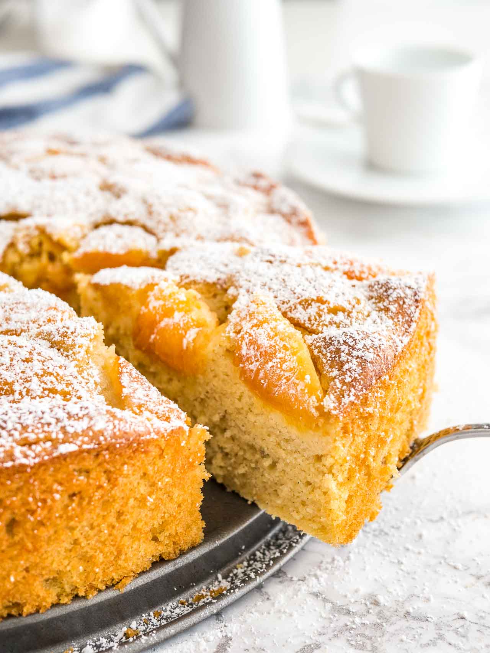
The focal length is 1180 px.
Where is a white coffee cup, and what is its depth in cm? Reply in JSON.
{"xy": [414, 106], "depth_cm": 60.4}
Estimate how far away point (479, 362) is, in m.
0.512
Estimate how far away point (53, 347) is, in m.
0.407
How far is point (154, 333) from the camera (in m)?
0.431
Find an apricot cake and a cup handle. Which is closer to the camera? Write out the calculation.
Apricot cake: pixel (282, 368), depth ≈ 40.2 cm
Cup handle: pixel (343, 96), depth ≈ 65.6 cm
Compare the depths: 40.2 < 65.6
Answer: apricot cake
